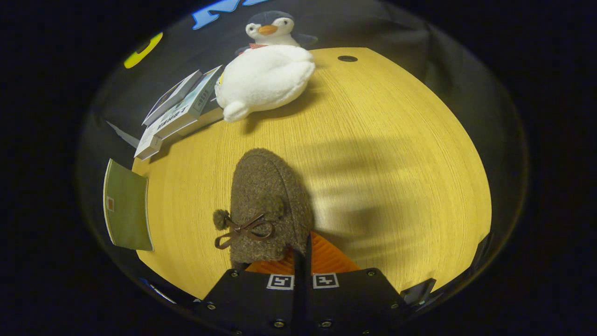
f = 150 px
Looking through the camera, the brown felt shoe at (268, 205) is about 12.2 centimetres away.
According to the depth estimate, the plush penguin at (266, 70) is 16.4 centimetres from the camera.
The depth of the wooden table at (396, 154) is 18.5 centimetres.
